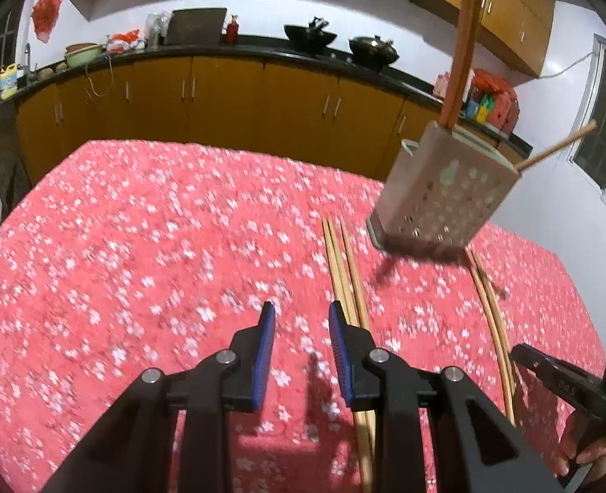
Operator: Which one is closer to the lens, point (242, 313) or point (407, 210), in this image? Use a full sentence.
Robot: In this photo, of point (242, 313) and point (407, 210), the one closer to the camera is point (242, 313).
Operator: Which one is closer to the lens, point (323, 358) or point (466, 120), in this image? Use a full sentence.
Robot: In this photo, of point (323, 358) and point (466, 120), the one closer to the camera is point (323, 358).
Operator: Which one is closer to the lens, point (105, 127) or point (490, 176), in this image? Use a full sentence.
Robot: In this photo, of point (105, 127) and point (490, 176), the one closer to the camera is point (490, 176).
Operator: Please tell me the depth of point (168, 197) as seen from the camera. Use a full sentence.
Robot: Point (168, 197) has a depth from the camera of 0.240 m.
Operator: If you stretched a string from point (323, 358) straight to point (466, 120), how long would it be? Use a full sentence.
Robot: The segment joining point (323, 358) and point (466, 120) has a length of 1.618 m.
Operator: Find the real distance, not the image one, between point (168, 197) and point (407, 210). Use a full sentence.
Robot: Measured point to point, point (168, 197) and point (407, 210) are 0.247 m apart.
